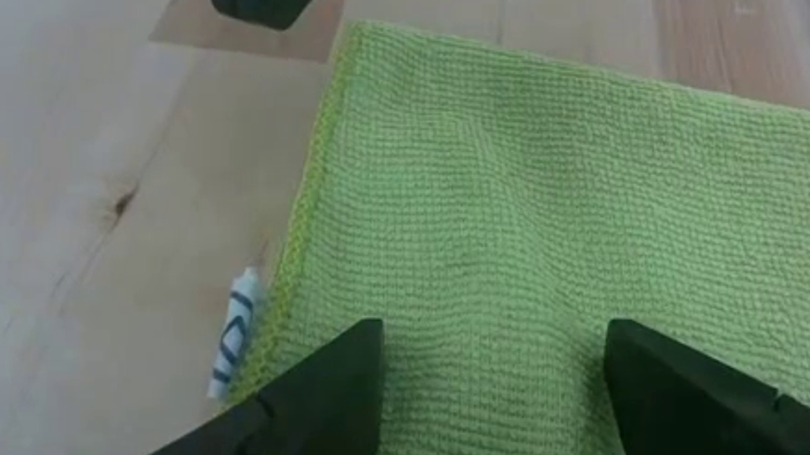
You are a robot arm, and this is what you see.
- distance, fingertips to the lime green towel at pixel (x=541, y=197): 3.9 centimetres
